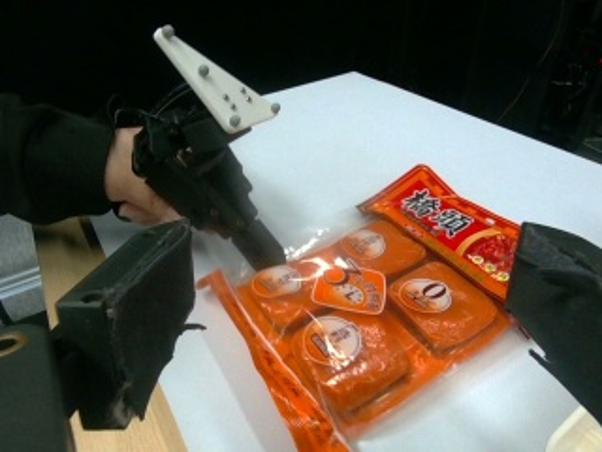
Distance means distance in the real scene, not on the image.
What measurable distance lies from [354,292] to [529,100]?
1544mm

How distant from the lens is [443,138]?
0.52 meters

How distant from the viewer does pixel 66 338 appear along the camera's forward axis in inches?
2.54

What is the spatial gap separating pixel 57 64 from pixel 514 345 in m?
1.09

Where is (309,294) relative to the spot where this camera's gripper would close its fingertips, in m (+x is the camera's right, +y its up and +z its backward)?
(-0.005, -0.039, -0.172)

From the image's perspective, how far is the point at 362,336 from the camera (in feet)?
0.83

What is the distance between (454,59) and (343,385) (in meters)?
1.51

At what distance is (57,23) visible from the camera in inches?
36.27

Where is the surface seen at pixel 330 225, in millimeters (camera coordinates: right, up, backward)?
(28, 1, -384)

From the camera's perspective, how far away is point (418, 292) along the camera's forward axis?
0.28 metres

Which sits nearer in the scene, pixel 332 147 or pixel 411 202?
pixel 411 202

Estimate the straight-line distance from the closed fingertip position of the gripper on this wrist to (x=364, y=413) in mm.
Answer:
156

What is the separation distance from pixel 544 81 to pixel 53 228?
160.5 centimetres

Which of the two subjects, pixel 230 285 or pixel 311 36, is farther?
pixel 311 36

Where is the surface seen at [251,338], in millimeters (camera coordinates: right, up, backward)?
(-33, -74, -270)

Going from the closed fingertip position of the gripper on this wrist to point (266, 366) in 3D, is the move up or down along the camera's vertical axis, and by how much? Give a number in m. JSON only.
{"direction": "down", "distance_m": 0.078}

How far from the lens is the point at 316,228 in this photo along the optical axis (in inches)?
14.96

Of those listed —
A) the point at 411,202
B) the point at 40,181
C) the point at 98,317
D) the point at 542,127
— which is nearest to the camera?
the point at 98,317

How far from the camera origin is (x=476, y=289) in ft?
0.94

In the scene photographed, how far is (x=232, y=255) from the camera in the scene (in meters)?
0.36

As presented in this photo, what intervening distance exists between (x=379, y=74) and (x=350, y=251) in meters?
1.51

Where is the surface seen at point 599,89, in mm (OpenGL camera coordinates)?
(1085, 496, -1453)

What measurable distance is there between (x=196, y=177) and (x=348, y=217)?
163 millimetres

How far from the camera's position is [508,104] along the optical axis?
149.2 centimetres

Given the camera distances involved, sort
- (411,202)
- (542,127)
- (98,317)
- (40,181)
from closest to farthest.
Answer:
1. (98,317)
2. (40,181)
3. (411,202)
4. (542,127)

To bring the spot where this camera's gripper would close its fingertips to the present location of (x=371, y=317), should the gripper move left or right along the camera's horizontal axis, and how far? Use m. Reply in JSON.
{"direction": "right", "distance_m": 0.035}

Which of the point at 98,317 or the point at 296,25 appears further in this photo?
the point at 296,25
